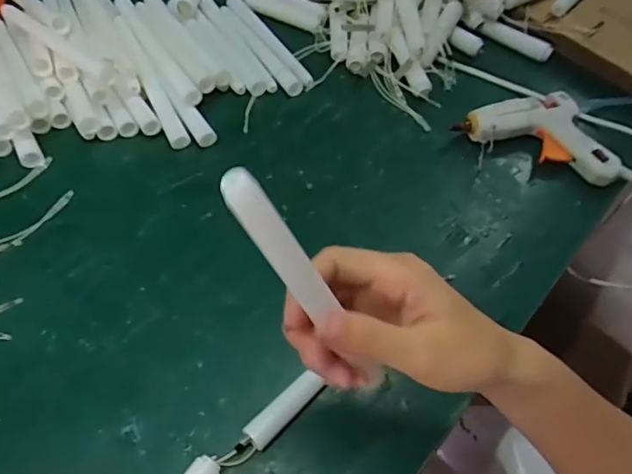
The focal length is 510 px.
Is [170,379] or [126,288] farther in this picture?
[126,288]

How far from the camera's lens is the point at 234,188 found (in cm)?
17.4

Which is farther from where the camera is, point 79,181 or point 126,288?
point 79,181

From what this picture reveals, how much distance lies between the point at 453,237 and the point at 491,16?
0.888 feet

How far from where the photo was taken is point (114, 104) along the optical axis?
461mm

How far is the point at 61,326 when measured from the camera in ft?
1.197

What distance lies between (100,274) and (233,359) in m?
0.123

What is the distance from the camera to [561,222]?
16.54 inches

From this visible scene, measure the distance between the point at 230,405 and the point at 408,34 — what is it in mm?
385

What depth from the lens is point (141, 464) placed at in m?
0.317

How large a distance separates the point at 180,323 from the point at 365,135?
0.237m

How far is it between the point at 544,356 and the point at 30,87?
451 millimetres

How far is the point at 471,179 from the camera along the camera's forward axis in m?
0.446

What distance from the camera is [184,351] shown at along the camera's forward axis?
35.6 cm

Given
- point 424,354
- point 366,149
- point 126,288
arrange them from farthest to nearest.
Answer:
1. point 366,149
2. point 126,288
3. point 424,354

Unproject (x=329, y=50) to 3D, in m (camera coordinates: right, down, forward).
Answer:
(0.015, -0.189, 0.520)

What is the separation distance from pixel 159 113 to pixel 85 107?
0.209 ft

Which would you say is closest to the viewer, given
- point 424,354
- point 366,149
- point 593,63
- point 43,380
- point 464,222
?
point 424,354

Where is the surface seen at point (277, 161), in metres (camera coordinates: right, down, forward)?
(-0.033, -0.067, 0.455)

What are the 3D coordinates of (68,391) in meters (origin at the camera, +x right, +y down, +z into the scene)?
(-0.161, 0.101, 0.341)

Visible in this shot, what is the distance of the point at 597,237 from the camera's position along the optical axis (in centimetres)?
85.2

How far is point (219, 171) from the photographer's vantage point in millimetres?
444

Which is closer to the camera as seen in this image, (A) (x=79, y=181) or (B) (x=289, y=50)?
(A) (x=79, y=181)
